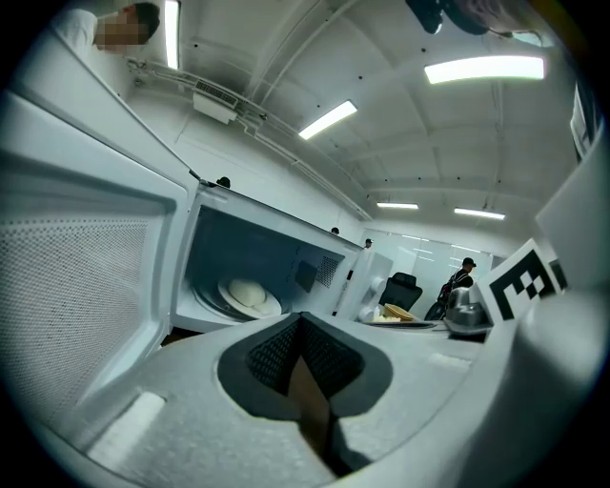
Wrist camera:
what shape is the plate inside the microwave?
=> it's round.
Out of the dish at pixel (250, 295) and the spot at pixel (204, 182), which one is the farther away?
=> dish at pixel (250, 295)
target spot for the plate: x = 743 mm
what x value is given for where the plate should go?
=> the plate should go at x = 743 mm.
Estimate depth: the spot at pixel (389, 250). I need it in m. A rough figure will do. Leave out the unit.
=> 4.28
Would the spot at pixel (198, 145) be more than 5 metres from the camera in this shot? True or false?
=> False.
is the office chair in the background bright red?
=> no, it's black.
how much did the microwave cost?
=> i can't tell the price of the microwave from a photo.
